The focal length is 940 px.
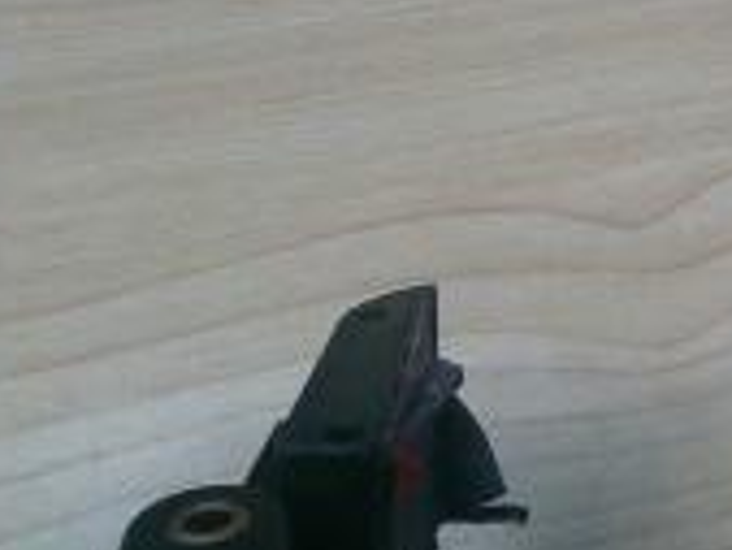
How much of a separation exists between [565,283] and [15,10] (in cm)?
13.8

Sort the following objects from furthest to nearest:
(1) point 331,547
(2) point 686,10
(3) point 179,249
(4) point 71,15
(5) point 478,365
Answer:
(4) point 71,15 → (2) point 686,10 → (3) point 179,249 → (5) point 478,365 → (1) point 331,547

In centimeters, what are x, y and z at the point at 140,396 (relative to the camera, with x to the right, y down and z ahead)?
(-3.5, 1.9, 15.4)

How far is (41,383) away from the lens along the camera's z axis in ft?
0.520

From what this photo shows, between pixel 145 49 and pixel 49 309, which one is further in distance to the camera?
pixel 145 49

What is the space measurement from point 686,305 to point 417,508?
3.29 inches

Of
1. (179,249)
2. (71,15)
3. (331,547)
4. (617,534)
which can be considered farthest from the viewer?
(71,15)

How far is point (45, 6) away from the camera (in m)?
0.219

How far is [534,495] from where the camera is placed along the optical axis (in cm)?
13.3

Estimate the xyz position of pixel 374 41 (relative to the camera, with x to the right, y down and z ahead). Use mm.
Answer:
(3, -48, 199)

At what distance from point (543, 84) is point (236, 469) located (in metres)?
0.096

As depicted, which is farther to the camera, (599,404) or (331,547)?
(599,404)

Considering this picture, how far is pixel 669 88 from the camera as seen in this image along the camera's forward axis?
0.180m

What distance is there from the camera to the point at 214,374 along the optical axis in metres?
0.155

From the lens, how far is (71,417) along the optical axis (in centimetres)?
15.4

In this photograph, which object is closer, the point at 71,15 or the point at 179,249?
the point at 179,249

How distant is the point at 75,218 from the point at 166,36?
5.0 centimetres

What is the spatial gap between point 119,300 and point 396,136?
5.8 cm

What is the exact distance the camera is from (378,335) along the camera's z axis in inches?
3.74

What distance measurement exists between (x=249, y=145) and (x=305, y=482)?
118 mm

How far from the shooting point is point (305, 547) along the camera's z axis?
0.076 m

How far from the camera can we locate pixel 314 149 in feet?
0.598

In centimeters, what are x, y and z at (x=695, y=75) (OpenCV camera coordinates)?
(6.6, -4.0, 18.1)
